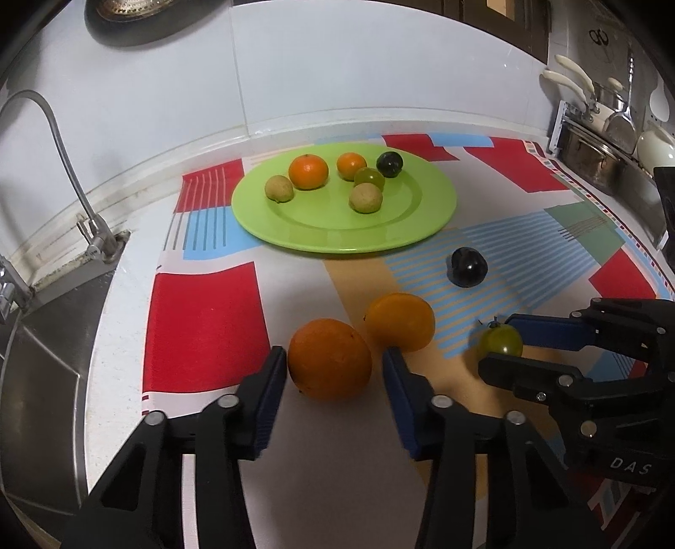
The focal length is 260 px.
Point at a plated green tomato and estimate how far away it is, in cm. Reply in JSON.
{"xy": [369, 178], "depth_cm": 22.1}
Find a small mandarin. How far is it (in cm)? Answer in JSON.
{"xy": [351, 165], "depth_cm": 24.1}
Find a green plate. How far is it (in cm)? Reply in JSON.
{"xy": [338, 241], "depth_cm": 17.8}
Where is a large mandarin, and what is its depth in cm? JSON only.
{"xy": [308, 171], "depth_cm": 23.2}
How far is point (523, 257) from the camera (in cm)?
18.3
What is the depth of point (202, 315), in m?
0.155
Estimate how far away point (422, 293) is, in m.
0.163
